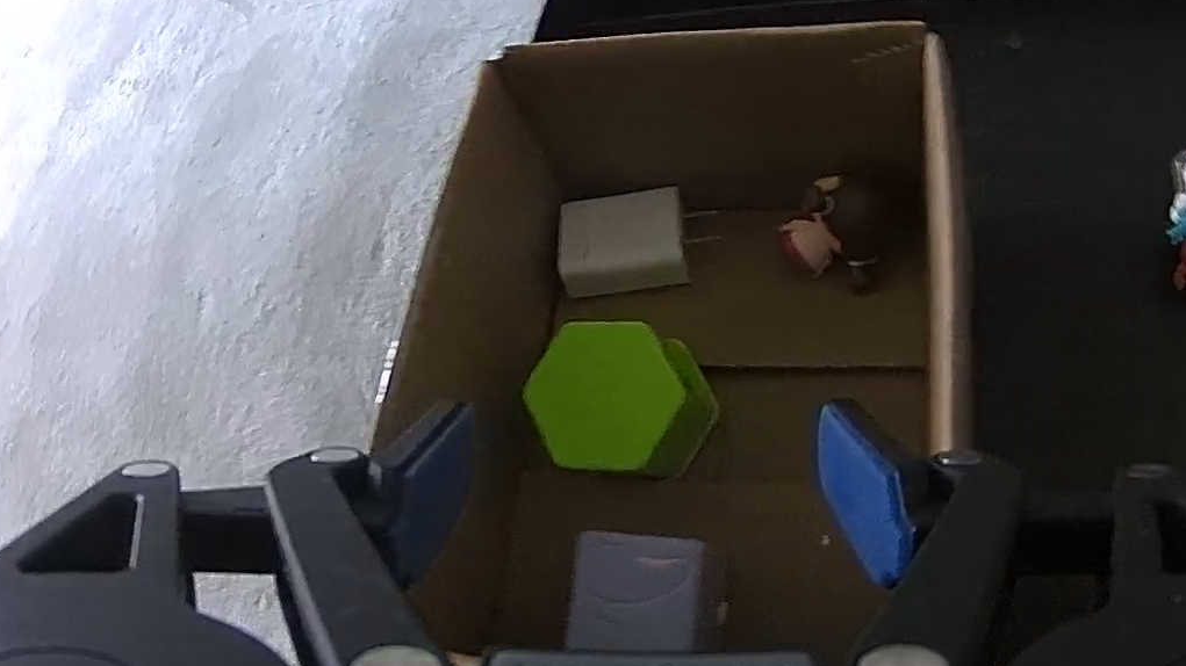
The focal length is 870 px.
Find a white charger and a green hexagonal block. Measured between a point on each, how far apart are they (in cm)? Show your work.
White charger: at (622, 240), depth: about 30.0 cm
Green hexagonal block: at (616, 397), depth: about 24.1 cm
Gap across the image: about 4.2 cm
Depth gap = 30.0 - 24.1 = 5.9 cm
Straight-line distance = sqrt(gap across the image^2 + depth gap^2) = sqrt(4.2^2 + 5.9^2) = 7.2 cm
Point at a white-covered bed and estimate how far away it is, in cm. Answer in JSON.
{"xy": [314, 87], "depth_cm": 45.3}
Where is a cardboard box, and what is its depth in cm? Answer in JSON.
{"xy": [941, 250], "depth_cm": 20.2}
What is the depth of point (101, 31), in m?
0.597
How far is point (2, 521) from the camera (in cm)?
33.7
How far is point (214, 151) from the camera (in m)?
0.445
